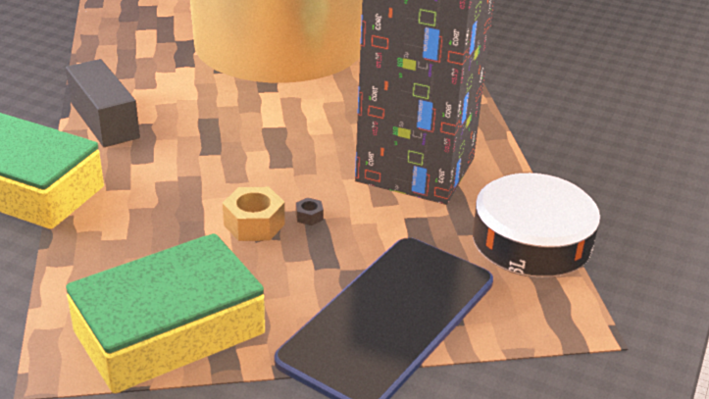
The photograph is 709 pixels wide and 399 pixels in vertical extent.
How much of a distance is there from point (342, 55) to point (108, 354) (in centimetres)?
43.3

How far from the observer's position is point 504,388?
0.590 meters

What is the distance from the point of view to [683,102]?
887 mm

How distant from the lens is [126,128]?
0.793 metres

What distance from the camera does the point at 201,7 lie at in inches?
34.69

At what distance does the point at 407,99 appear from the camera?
2.312 feet

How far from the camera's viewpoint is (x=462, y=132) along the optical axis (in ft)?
2.389

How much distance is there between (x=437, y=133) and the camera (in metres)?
0.710

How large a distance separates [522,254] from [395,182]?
5.07 inches

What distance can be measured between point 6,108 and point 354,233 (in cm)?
34.3

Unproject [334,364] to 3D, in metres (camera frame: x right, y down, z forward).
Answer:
(-0.012, 0.099, 0.588)

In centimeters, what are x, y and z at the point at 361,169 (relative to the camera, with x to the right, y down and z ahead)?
(0.5, -2.3, 75.4)

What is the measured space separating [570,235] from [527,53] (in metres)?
0.343

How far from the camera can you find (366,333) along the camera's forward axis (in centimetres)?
61.1

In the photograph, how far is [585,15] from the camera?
1034mm

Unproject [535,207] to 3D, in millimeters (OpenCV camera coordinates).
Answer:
(126, 5, 683)

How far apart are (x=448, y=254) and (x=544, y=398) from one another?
133 millimetres

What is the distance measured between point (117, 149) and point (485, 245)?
312 mm
